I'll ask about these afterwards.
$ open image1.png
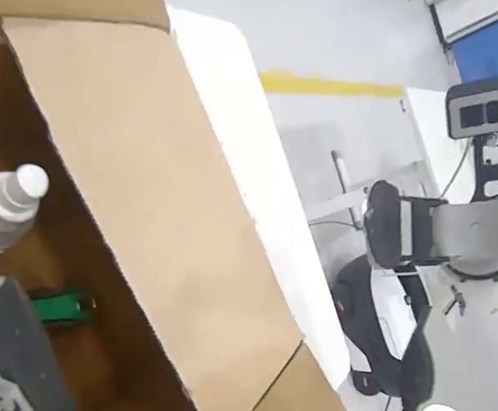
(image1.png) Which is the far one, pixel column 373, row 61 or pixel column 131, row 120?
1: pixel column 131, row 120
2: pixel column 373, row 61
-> 2
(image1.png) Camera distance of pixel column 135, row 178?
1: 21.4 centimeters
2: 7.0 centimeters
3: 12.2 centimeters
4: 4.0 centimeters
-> 1
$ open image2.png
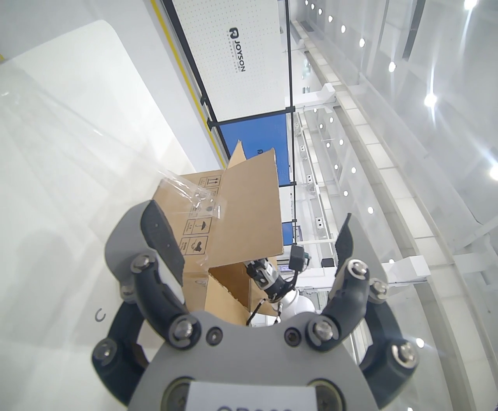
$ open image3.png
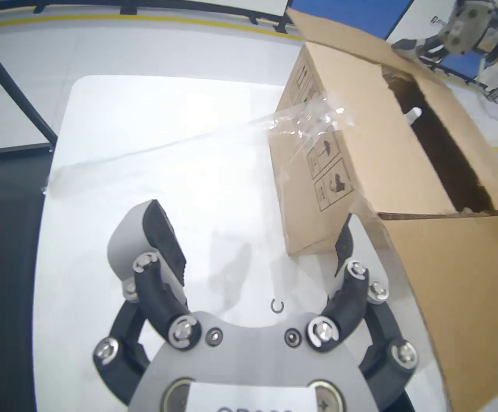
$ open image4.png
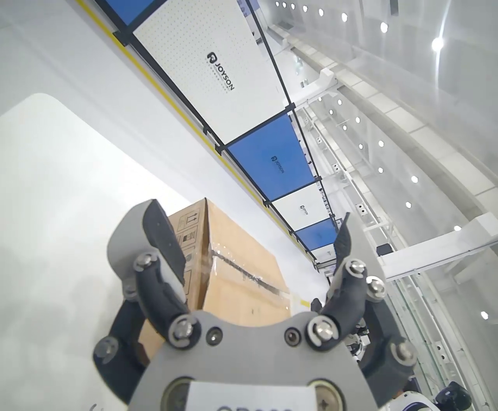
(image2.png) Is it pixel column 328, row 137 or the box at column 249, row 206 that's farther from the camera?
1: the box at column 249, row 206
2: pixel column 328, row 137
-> 2
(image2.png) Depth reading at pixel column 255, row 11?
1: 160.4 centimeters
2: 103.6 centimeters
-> 1
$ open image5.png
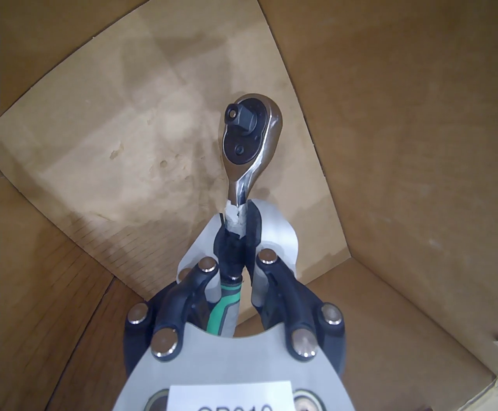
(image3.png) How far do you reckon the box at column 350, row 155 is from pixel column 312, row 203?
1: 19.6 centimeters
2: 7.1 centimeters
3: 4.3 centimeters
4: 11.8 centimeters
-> 2
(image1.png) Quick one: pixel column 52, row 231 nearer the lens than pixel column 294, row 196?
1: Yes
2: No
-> 1
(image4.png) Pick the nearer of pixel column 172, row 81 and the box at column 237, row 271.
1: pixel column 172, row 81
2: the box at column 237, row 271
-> 2
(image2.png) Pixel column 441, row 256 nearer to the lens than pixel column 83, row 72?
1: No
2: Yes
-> 1
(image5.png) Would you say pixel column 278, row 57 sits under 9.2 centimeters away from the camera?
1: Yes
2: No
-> 2
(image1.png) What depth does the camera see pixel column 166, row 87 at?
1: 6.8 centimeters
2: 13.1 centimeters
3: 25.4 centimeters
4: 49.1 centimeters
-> 3
